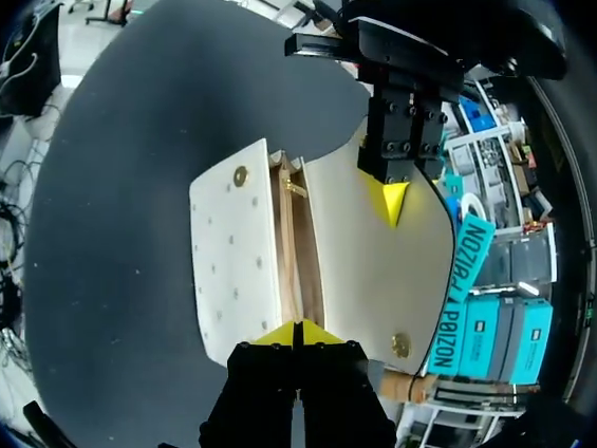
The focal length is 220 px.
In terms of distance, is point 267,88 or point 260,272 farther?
point 267,88

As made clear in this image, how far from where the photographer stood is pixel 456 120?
7.127 ft

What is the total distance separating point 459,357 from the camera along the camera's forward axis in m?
0.647

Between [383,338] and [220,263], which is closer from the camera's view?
[383,338]

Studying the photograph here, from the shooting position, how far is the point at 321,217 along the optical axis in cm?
19.8

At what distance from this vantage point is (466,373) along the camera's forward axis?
1.952 ft

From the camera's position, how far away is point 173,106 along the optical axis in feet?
0.791

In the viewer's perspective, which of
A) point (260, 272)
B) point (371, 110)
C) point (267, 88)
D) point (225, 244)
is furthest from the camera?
point (267, 88)

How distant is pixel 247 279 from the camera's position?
6.64 inches

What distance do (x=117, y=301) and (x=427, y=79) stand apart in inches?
12.33

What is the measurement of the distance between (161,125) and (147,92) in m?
0.063

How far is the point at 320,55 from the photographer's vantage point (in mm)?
74

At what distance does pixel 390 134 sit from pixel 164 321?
0.887ft

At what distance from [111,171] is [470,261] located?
3.436ft

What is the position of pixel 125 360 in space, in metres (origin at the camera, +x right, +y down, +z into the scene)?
(-0.194, 0.149, 0.156)

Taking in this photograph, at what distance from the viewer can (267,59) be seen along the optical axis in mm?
363

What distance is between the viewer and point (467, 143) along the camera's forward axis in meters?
1.987

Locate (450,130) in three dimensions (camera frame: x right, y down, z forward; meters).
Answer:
(1.966, -1.248, 2.228)

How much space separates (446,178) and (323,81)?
1.670 meters

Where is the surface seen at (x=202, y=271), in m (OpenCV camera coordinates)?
(-0.101, 0.048, 0.215)

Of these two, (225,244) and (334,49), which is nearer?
(334,49)

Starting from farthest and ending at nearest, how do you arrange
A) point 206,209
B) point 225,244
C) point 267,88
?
point 267,88, point 206,209, point 225,244

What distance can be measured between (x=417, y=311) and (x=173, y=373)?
0.868 ft
